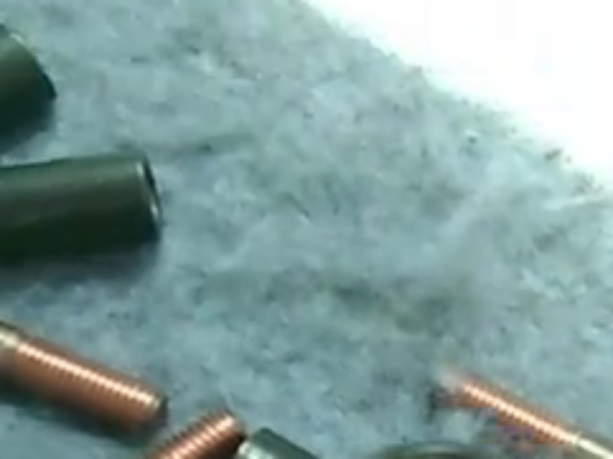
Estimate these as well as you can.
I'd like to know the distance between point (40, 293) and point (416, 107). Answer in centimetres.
8.6 centimetres
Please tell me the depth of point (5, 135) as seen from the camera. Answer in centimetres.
23.1 centimetres
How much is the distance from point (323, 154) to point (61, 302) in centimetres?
6.1 centimetres
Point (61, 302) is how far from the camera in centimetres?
21.3 centimetres
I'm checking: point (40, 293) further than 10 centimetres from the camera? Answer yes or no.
yes
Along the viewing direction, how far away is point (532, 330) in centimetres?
20.5 centimetres
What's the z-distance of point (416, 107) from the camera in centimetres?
23.2 centimetres
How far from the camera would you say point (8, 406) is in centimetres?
20.3 centimetres
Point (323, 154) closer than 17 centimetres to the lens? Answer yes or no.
no
